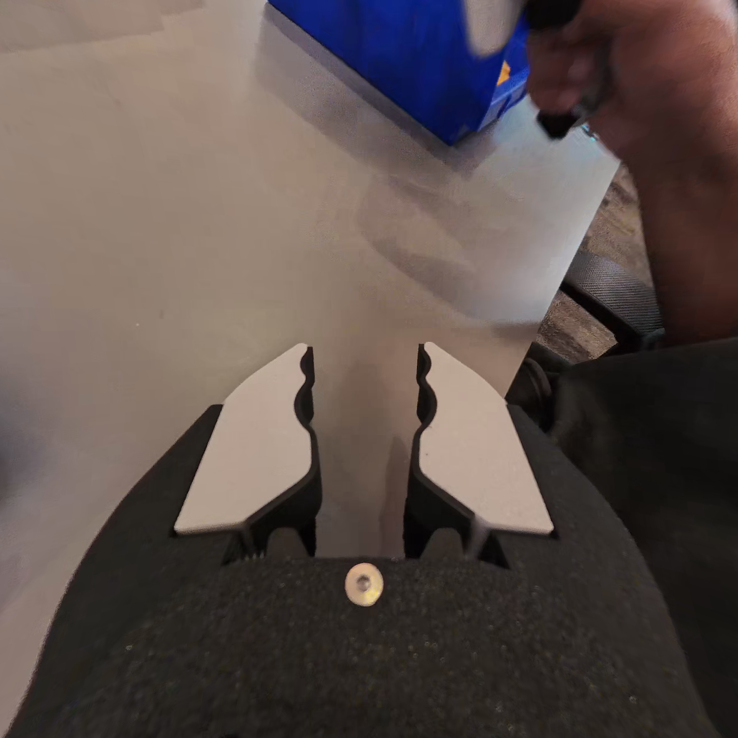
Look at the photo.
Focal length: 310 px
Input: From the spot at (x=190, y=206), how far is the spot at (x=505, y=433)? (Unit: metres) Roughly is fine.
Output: 0.24 m or so.
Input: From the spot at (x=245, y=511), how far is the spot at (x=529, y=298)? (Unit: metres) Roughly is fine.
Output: 0.29 m or so.
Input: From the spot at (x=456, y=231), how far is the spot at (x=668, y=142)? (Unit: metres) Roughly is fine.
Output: 0.14 m or so.
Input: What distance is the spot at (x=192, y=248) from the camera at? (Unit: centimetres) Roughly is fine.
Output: I'd estimate 20 cm.
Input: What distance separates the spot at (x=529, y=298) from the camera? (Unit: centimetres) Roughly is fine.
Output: The camera is 28 cm from the spot at (x=529, y=298).
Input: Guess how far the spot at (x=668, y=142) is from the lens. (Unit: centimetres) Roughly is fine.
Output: That's 20 cm.
